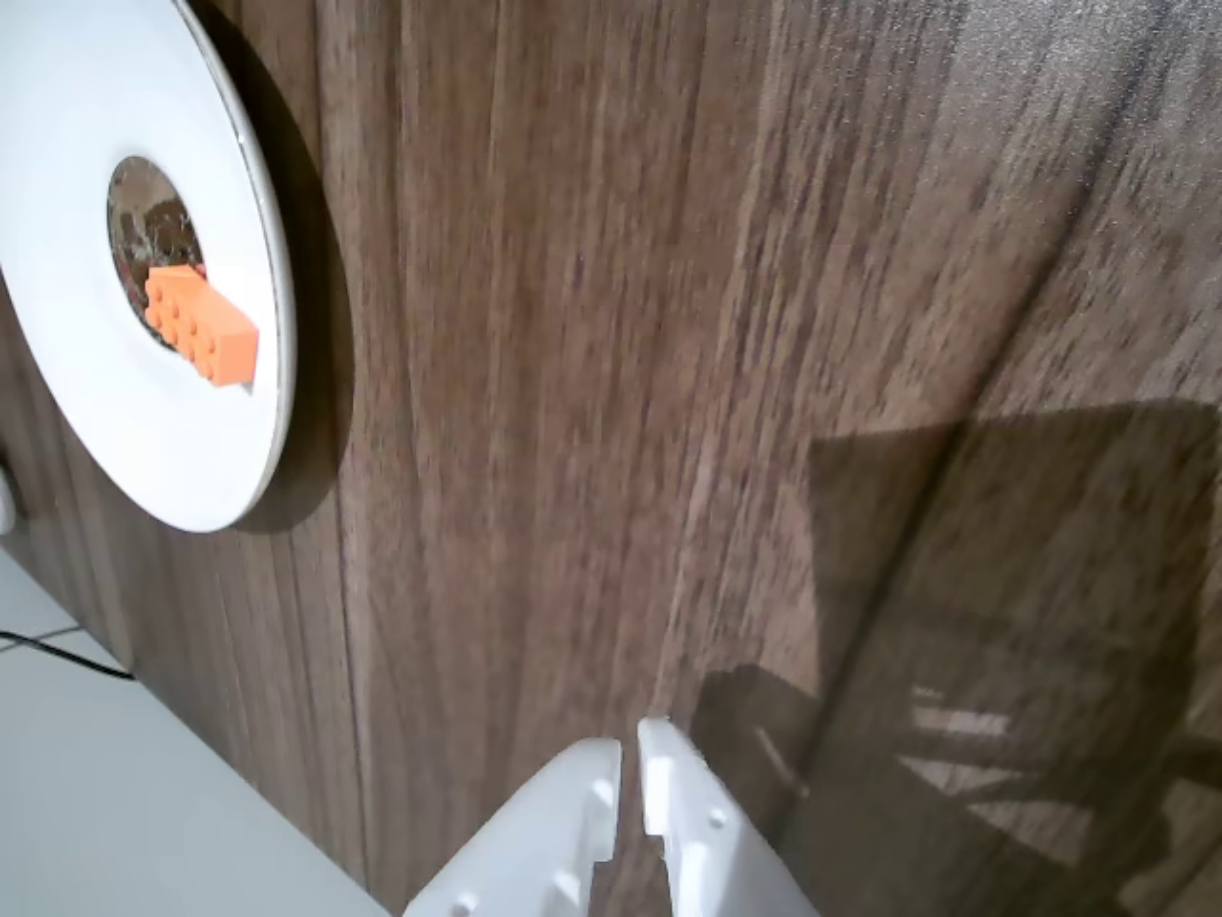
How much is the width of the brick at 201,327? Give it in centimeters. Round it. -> Roughly 2cm.
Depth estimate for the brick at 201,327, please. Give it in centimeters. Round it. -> Roughly 18cm.
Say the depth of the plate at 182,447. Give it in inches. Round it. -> Roughly 9in.
